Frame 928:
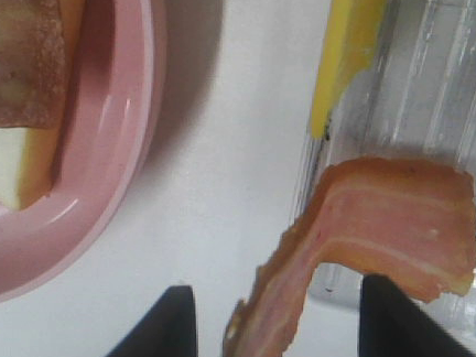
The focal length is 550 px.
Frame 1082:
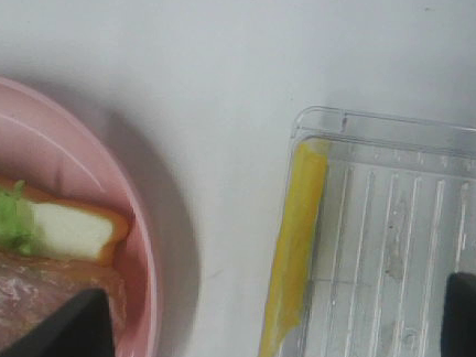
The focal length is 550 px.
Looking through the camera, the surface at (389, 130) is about 257 mm away.
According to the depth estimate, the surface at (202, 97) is 271 mm from the camera.
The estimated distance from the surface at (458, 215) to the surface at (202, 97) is 134 mm.
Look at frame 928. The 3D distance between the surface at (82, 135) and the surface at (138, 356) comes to 123 mm.
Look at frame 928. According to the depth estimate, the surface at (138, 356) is 88 mm from the camera.
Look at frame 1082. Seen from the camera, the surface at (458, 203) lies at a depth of 251 mm.
